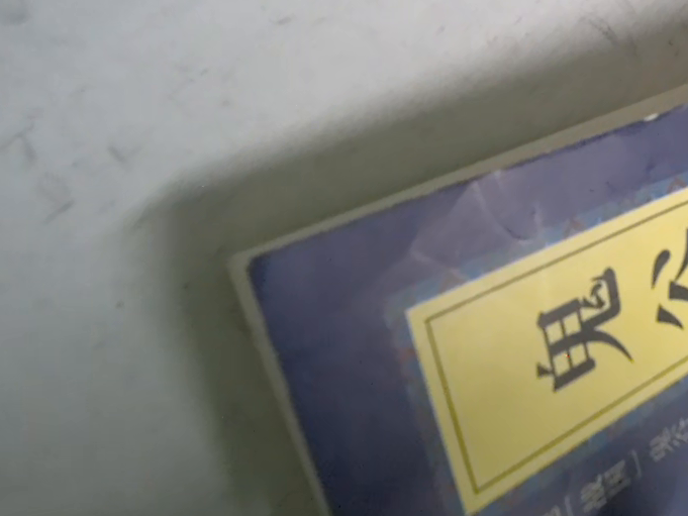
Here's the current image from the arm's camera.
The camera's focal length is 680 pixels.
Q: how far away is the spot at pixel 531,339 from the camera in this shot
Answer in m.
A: 0.089 m.
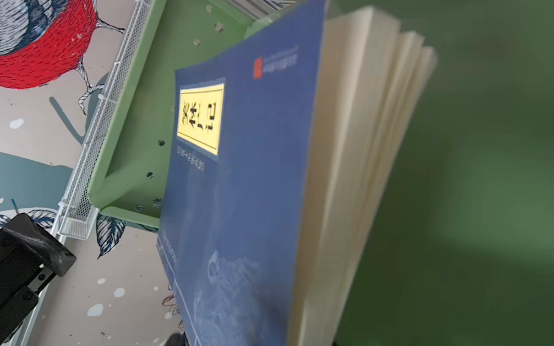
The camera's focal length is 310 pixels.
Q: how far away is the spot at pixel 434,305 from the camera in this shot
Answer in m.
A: 0.101 m.
